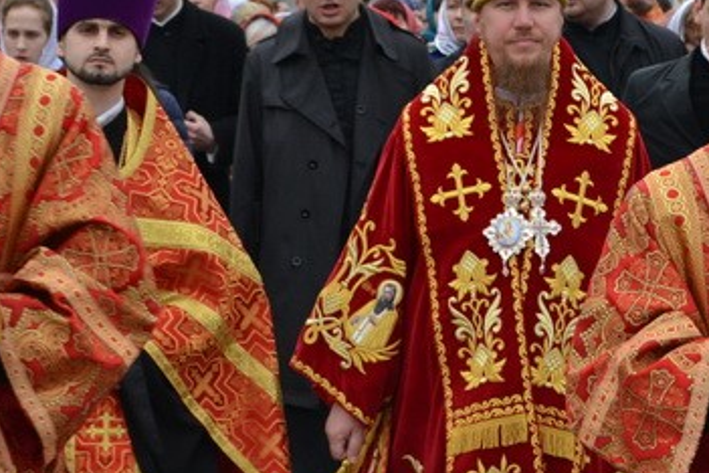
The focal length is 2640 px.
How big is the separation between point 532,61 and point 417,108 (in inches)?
13.2

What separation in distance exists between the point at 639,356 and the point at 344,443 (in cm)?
266

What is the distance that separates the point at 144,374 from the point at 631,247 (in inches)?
103

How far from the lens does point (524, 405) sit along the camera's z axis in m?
6.88

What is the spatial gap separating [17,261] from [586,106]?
2.65 metres

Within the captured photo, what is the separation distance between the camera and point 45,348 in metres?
4.49

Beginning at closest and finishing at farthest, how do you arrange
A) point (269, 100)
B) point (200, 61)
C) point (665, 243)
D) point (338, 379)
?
1. point (665, 243)
2. point (338, 379)
3. point (269, 100)
4. point (200, 61)

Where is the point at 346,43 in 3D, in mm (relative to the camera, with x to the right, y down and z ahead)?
(-29, -690, 9435)

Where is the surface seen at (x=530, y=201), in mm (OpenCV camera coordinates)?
(462, -93, 6937)

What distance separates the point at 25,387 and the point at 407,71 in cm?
503

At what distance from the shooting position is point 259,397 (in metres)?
7.04

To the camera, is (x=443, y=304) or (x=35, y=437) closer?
(x=35, y=437)

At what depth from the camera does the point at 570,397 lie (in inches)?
181

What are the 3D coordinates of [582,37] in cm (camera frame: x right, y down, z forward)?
(81, -70, 930)

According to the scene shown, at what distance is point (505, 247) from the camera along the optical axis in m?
6.90

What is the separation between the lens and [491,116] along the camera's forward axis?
23.1ft

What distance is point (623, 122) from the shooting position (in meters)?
7.06

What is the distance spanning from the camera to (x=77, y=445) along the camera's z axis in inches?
269

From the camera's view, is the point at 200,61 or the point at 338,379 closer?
the point at 338,379

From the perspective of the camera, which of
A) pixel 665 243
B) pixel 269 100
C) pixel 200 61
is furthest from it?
pixel 200 61

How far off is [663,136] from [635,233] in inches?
135

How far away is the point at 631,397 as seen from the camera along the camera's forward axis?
14.3ft

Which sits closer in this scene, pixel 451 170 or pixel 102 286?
pixel 102 286
